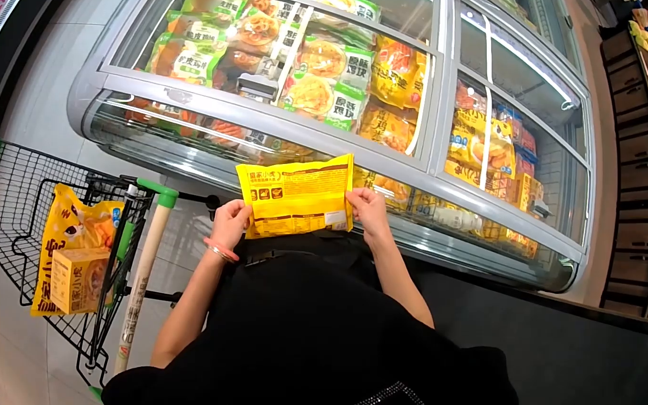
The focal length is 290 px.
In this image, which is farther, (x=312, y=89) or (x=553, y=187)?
(x=553, y=187)

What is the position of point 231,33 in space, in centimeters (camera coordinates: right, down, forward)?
(-95.0, -185.1, 267.9)

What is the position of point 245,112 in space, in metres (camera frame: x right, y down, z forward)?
(-0.148, -0.173, 0.529)

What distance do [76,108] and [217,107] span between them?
0.395 metres

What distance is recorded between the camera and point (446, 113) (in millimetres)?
621

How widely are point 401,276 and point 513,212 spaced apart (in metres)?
0.406

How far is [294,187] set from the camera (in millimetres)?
522

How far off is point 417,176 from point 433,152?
70mm

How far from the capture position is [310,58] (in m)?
0.824

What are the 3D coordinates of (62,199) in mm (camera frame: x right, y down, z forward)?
(-570, -2, 454)

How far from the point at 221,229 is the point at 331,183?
0.212 meters

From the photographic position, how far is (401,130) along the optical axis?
103.5 cm

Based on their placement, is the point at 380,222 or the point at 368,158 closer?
the point at 380,222

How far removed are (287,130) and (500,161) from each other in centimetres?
87.1

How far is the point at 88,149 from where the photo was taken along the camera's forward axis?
1198mm

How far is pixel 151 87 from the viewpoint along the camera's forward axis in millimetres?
488

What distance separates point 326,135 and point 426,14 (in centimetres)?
68.2

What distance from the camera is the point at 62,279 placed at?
16.49 inches

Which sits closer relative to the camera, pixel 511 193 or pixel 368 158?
pixel 368 158

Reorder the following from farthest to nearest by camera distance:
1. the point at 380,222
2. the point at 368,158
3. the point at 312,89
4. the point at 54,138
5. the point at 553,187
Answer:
the point at 54,138 > the point at 553,187 > the point at 312,89 > the point at 368,158 > the point at 380,222

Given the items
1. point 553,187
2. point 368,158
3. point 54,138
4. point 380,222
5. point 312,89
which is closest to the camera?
point 380,222

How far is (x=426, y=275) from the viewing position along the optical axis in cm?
108.0

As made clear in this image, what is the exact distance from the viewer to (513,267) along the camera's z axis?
856 millimetres
